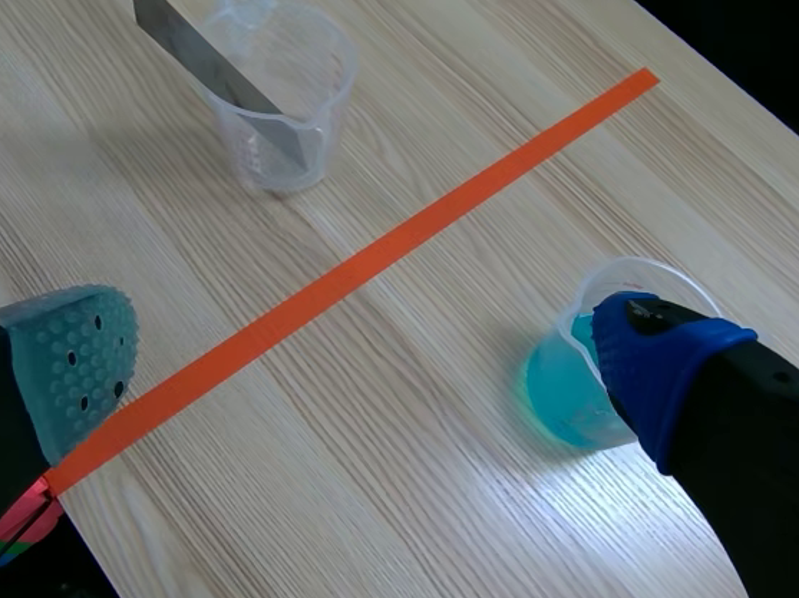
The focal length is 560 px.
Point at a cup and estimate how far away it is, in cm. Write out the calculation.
Location: (286, 46)
Opposite edges: (244, 185), (291, 0)
Apparent size = √((291 - 244)² + (185 - 0)²) = 191 px
Physical size ≈ 11.9 cm
Depth = focal length · physical size / apparent size = 560 · 11.9 / 191 = 34.9 cm
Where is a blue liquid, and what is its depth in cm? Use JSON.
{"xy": [570, 402], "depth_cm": 29.9}
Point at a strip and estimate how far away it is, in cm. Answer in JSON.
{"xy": [158, 405], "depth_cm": 31.3}
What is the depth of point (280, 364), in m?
0.334
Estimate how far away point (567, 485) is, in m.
0.332
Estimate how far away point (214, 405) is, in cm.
31.8
